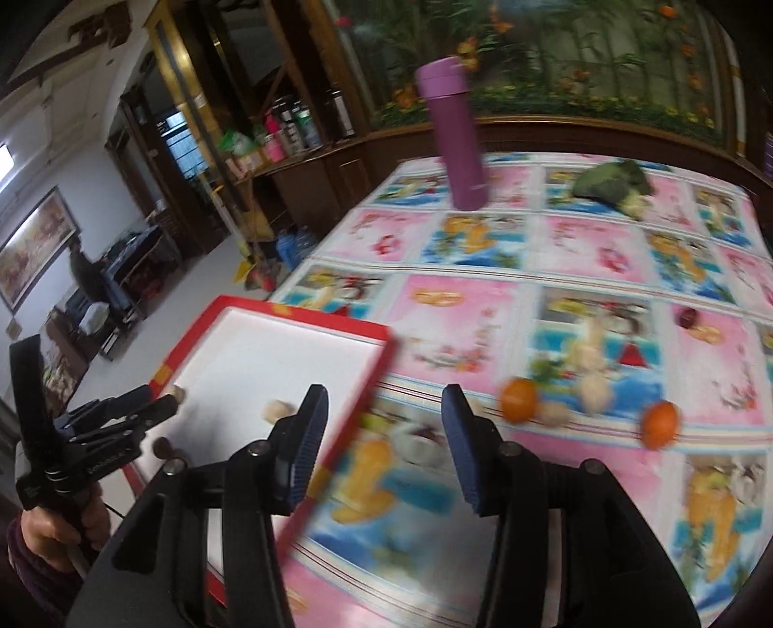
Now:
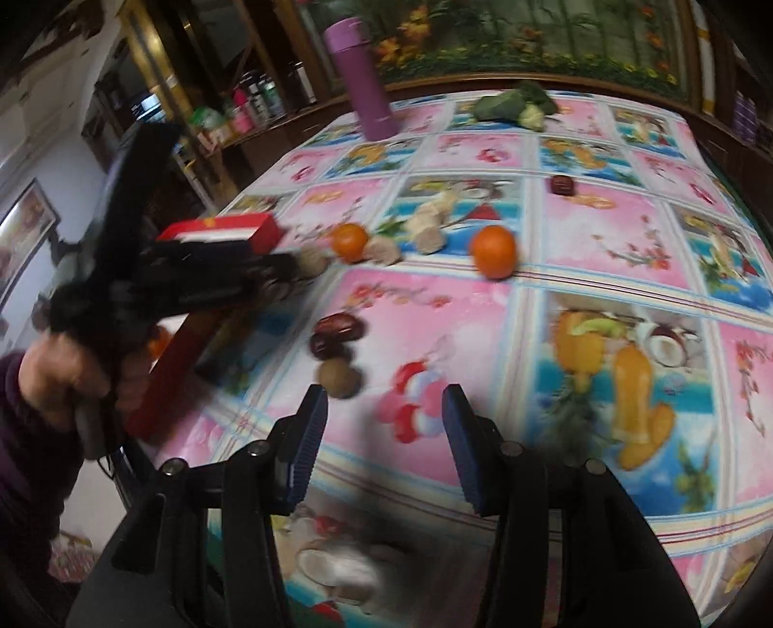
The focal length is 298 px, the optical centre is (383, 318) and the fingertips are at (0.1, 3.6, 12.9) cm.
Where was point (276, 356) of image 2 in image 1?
[447, 542]
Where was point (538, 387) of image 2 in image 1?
[675, 543]
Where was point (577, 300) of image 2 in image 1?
[703, 460]
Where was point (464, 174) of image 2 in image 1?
[597, 290]
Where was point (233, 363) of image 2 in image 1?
[379, 543]
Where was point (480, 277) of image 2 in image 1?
[641, 446]
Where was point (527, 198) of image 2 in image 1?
[662, 335]
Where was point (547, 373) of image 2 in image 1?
[680, 531]
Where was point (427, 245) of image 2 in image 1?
[598, 410]
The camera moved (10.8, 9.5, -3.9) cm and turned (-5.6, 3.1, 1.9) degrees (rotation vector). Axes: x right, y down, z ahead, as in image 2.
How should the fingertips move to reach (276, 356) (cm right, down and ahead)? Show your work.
In image 1: (447, 542)
Lens distortion: too large to triangulate
Estimated depth ≈ 19.5 cm
Right of the camera ≈ -7.3 cm
Down from the camera ≈ 2.6 cm
Offset = (right, down, depth) − fingertips = (-7.3, 2.6, 19.5) − (0.1, 3.6, 12.9) = (-7.4, -1.0, 6.6) cm
Would closing now pinch that exact spot? no
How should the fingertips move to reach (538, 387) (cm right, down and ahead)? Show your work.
In image 1: (675, 543)
Lens distortion: too large to triangulate
Estimated depth ≈ 13.2 cm
Right of the camera ≈ 7.8 cm
Down from the camera ≈ 3.4 cm
Offset = (right, down, depth) − fingertips = (7.8, 3.4, 13.2) − (0.1, 3.6, 12.9) = (7.7, -0.2, 0.3) cm
Would closing now pinch that exact spot? no
